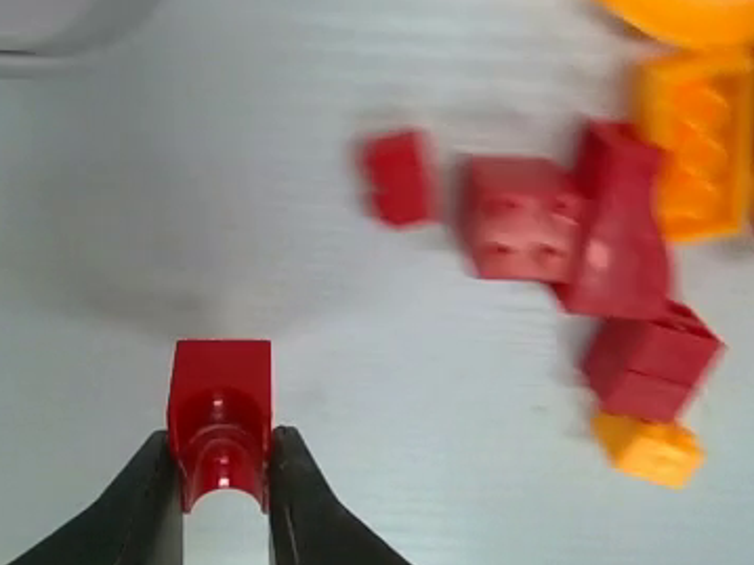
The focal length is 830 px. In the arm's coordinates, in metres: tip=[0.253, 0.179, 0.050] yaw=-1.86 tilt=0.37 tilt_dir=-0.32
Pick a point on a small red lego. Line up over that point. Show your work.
Small red lego: pixel (219, 412)
Going straight down, the gripper lands at: (231, 371)
Gap right in the image ≈ -0.001 m
Gap up in the image ≈ 0.011 m (measured parallel to the ground, though from here the point appears below the landing spot)
Image right, in the arm's axes = (cos(yaw), sin(yaw)) = (cos(-1.86), sin(-1.86)) = (-0.285, -0.958)
Image up, in the arm's axes = (-sin(yaw), cos(yaw)) = (0.958, -0.285)
Move = gap right · image right + gap up · image up = -0.001 · (-0.285, -0.958) + 0.011 · (0.958, -0.285) = (0.011, -0.002) m
Target = tip + move = (0.253, 0.179) + (0.011, -0.002) = (0.264, 0.177) m
Length of the move = √(0.011² + (-0.002)²) = 0.011 m
Lined up already (within 0.02 m)? 0.011 < 0.02, so yes
